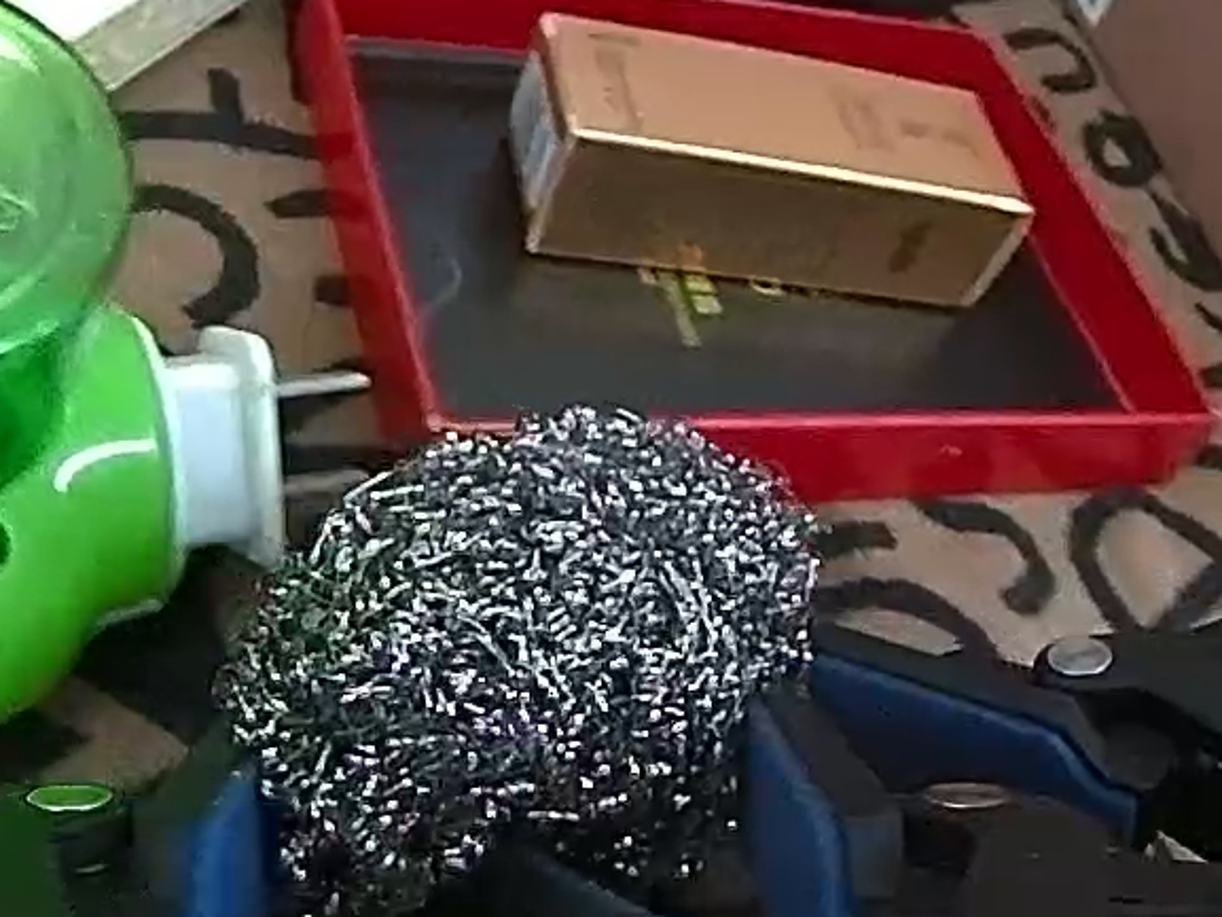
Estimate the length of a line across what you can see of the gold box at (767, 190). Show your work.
True span ≈ 3.9 cm
Edges: (754, 283), (787, 52)
Apparent span = √((787 − 754)² + (283 − 52)²) = 233 px
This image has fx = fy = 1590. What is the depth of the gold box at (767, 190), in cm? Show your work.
Distance from the camera = focal length × true span / apparent span = 1590 × 3.9 / 233 = 26.6 cm
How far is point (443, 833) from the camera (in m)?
0.128
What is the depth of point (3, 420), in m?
0.133
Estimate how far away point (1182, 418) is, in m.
0.243
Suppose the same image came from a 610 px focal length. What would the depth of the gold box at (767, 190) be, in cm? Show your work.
Distance from the camera = focal length × true span / apparent span = 610 × 3.9 / 233 = 10.2 cm
